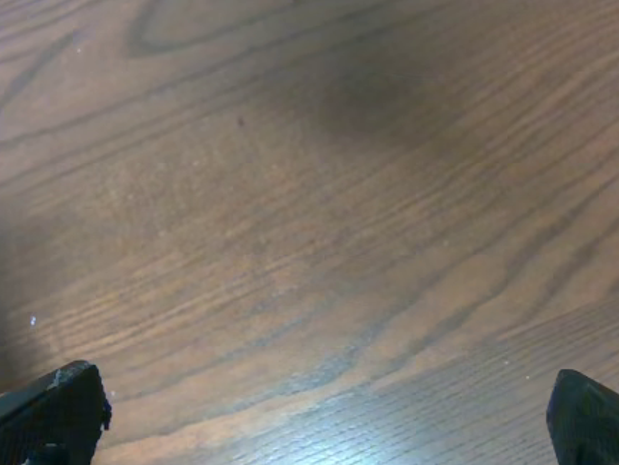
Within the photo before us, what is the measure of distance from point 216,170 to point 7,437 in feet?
0.758

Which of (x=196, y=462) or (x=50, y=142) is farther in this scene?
(x=50, y=142)

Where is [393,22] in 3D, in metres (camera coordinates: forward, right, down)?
(0.281, 0.051, -0.128)

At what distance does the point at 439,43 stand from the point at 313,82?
0.078 metres

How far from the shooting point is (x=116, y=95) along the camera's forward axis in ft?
1.004

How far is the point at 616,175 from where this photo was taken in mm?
251

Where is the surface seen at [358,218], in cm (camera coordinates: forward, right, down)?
(27.2, 2.9, -0.8)

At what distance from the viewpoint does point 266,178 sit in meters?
0.284

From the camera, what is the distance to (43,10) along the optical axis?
0.321 metres

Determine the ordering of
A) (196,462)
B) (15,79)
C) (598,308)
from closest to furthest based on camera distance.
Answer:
(598,308), (196,462), (15,79)

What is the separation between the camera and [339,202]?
275mm

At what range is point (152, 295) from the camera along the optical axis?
289mm

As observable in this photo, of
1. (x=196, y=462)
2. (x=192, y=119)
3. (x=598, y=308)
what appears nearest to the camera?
(x=598, y=308)

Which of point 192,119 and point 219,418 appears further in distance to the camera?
point 192,119

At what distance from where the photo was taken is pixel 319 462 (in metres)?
0.262

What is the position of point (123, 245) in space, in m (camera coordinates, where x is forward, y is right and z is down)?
(0.295, -0.117, 0.008)

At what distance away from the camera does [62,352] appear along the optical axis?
29.4 cm

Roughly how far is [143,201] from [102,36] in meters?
0.117

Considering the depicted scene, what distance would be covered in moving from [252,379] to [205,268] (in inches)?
2.85

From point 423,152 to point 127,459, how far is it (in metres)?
0.256

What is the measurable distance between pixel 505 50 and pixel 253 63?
0.498 feet

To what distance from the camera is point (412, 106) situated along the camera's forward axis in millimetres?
274

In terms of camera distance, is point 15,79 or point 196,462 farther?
point 15,79
